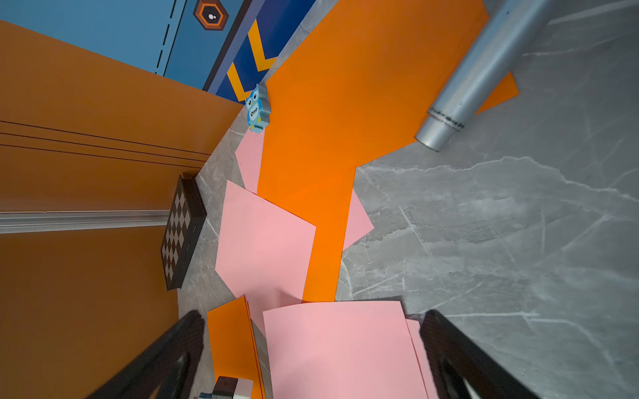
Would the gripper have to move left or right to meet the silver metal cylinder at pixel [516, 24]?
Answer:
Right.
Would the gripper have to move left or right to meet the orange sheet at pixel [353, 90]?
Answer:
Right.
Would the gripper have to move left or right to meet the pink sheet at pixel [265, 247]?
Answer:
Left.
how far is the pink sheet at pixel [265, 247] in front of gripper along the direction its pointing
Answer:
Approximately 0.254 m.
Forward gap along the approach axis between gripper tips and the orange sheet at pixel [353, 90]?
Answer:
Approximately 0.238 m.
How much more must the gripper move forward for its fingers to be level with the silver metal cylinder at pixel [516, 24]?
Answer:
Approximately 0.119 m.
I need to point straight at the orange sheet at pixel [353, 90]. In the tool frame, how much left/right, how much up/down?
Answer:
Right: 0.048 m, then up: 0.072 m.
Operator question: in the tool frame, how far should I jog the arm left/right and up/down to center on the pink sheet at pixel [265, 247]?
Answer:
Left: 0.087 m, then down: 0.167 m.
